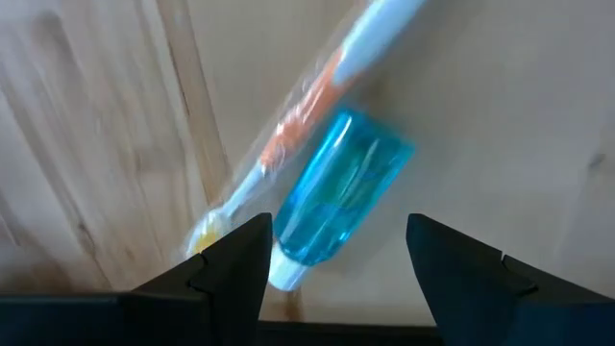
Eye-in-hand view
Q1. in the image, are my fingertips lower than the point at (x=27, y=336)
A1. No.

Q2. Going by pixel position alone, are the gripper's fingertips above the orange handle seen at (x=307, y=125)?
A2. No.

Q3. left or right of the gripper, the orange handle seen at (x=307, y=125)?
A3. Confirmed: left.

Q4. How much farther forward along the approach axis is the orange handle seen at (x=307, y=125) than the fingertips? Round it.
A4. The orange handle seen at (x=307, y=125): 4 centimeters.

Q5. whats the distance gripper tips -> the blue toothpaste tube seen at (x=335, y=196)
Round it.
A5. My estimate: 3 centimeters.

